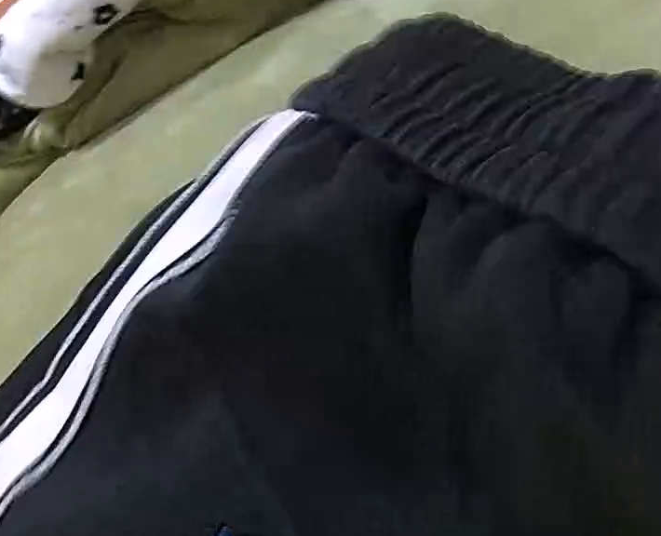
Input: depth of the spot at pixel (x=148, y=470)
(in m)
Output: 0.146 metres
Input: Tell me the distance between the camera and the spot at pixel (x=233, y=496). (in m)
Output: 0.123 metres
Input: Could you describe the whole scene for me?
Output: A black garment with a gathered elastic waistband and a white side stripe fills most of the view. It lies on a plain light green surface that looks like fabric. In the upper left corner there is some bunched-up darker green cloth and a white item with black marks.
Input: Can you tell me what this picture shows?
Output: It shows the upper part of a dark garment, apparently pants or shorts, with a gathered waistband, lying on a green surface.
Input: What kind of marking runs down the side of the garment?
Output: A white stripe with thin grey edging
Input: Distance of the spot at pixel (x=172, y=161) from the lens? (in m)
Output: 0.393 metres
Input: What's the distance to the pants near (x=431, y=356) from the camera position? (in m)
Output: 0.111 metres
